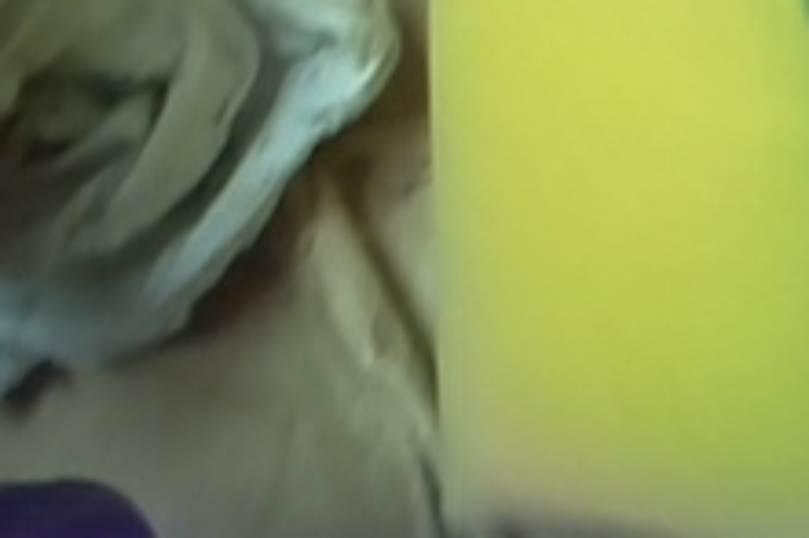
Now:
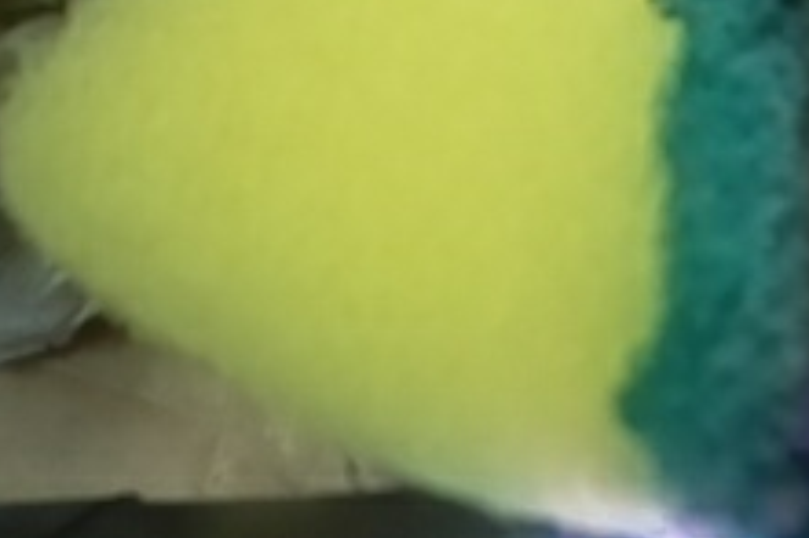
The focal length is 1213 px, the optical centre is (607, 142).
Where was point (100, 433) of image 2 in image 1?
[194, 417]
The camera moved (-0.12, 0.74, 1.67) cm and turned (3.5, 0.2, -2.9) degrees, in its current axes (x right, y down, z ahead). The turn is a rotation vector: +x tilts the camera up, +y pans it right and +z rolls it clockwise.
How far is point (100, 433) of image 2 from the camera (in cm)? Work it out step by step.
Same point in image 1: (194, 417)
Lens distortion: too large to triangulate
Depth by eye ≈ 8.7 cm
